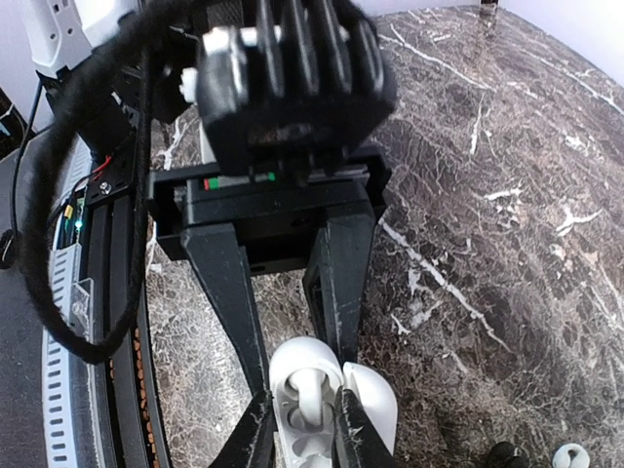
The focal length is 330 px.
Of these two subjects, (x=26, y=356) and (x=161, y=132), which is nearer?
(x=26, y=356)

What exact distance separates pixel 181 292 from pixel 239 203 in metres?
0.165

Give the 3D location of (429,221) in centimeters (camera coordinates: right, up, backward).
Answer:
(10.1, 1.0, -25.3)

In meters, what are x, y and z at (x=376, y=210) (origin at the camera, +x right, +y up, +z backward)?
(0.032, 0.011, -0.141)

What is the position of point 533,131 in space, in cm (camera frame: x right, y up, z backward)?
(25.2, 11.3, -29.2)

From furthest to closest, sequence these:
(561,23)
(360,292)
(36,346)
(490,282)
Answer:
(561,23) → (36,346) → (490,282) → (360,292)

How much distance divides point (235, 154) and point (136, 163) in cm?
33.3

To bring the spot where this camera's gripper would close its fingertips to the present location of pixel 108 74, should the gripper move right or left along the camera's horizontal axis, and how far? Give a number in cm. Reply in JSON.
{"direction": "left", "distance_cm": 3.3}

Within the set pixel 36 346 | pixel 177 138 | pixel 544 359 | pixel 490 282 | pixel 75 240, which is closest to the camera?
pixel 544 359

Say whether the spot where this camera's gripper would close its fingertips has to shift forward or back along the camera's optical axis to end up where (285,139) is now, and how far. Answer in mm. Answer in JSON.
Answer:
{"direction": "back", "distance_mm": 31}

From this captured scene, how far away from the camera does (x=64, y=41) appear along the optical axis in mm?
217

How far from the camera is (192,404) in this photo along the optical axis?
20.3 centimetres

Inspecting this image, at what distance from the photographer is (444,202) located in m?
0.261

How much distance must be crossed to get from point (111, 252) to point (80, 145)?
0.239 metres

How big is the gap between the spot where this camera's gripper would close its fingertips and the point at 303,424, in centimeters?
1.1

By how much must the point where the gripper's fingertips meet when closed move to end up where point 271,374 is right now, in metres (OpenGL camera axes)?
(-0.010, 0.007, -0.008)

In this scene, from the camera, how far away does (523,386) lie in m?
0.172

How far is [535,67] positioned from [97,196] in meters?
0.601

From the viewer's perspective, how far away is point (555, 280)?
0.206 metres

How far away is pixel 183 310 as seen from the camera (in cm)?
24.4

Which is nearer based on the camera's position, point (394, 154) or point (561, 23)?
point (394, 154)

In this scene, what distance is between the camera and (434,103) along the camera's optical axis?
1.095 feet

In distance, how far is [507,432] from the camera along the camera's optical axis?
0.520 ft

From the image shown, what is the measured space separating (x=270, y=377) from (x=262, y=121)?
8.2cm

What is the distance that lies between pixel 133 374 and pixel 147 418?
0.037 meters

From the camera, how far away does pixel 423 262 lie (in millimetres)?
235

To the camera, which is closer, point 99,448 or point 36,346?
point 99,448
